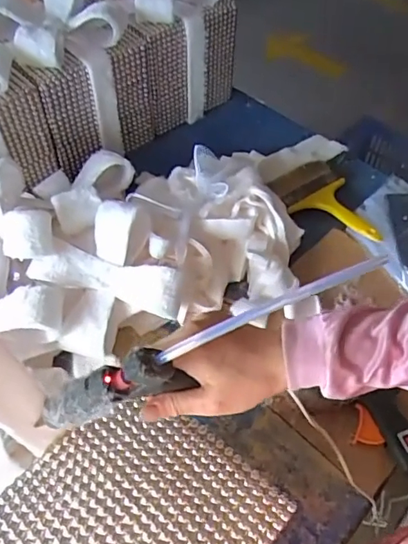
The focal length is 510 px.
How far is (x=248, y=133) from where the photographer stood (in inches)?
42.15

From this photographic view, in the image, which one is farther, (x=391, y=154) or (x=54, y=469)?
(x=391, y=154)

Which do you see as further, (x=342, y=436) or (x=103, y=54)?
(x=103, y=54)

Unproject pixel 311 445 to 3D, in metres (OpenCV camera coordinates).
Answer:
(0.142, 0.229, 0.659)

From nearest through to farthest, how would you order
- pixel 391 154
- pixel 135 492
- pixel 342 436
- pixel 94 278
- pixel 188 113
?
1. pixel 135 492
2. pixel 342 436
3. pixel 94 278
4. pixel 188 113
5. pixel 391 154

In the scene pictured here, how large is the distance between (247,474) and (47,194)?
0.572 m

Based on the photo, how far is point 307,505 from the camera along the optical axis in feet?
2.011

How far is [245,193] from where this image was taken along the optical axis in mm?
813

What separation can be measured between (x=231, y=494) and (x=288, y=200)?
22.86 inches

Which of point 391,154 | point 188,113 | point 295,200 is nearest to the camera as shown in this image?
point 295,200

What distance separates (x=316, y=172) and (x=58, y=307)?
1.731 feet

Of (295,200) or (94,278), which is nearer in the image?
(94,278)

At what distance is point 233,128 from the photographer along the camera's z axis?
106.9 cm

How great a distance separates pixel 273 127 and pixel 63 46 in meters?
0.430

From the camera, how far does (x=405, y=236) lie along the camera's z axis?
829 mm

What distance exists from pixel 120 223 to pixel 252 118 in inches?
18.34

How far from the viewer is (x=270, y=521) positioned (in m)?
0.426

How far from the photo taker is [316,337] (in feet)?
1.297

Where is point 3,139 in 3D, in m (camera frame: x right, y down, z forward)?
(-0.293, -0.193, 0.782)

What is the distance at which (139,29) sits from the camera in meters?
0.891

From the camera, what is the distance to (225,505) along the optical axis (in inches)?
17.02

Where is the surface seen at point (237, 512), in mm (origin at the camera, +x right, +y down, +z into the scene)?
(28, 206, 429)

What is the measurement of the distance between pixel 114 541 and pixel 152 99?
759 millimetres
